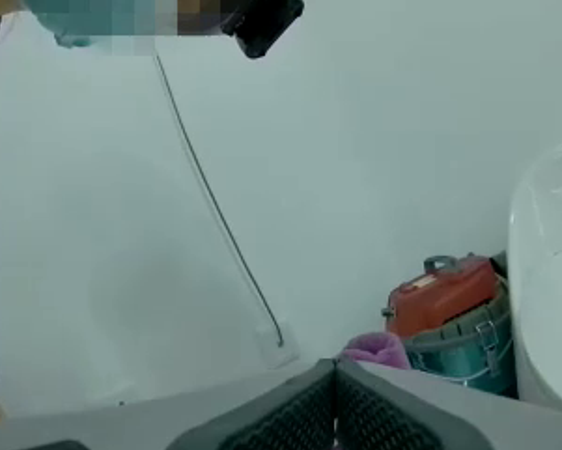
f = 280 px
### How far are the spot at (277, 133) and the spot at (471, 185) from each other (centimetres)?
62.8 centimetres

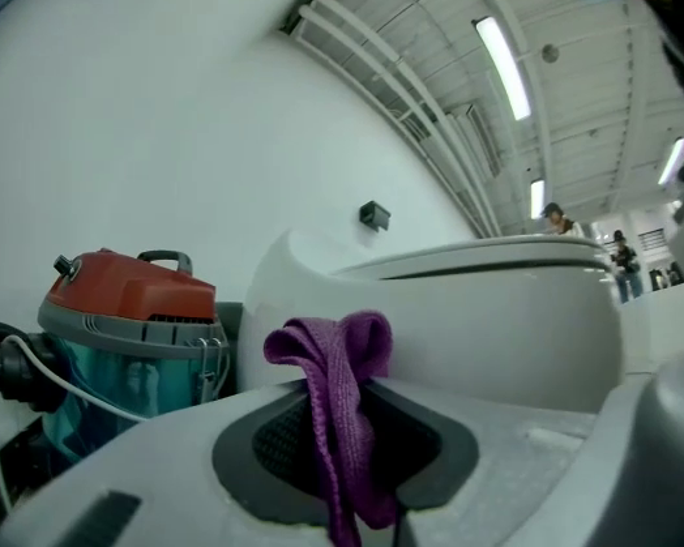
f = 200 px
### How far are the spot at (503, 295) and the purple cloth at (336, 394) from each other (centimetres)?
12.7 centimetres

